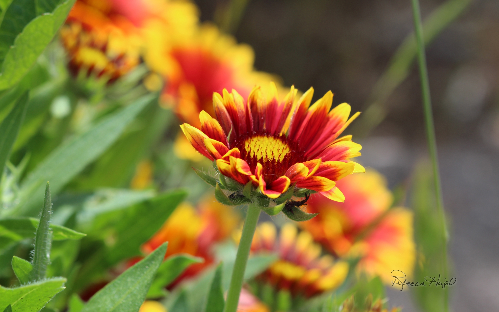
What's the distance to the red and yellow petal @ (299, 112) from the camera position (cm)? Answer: 20.5cm.
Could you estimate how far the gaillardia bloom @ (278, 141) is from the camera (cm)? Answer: 20.9cm.
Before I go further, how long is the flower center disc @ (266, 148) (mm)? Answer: 15mm.
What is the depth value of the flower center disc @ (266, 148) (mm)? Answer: 205mm.
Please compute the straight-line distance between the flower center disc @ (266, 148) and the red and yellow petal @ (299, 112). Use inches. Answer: 0.6in.
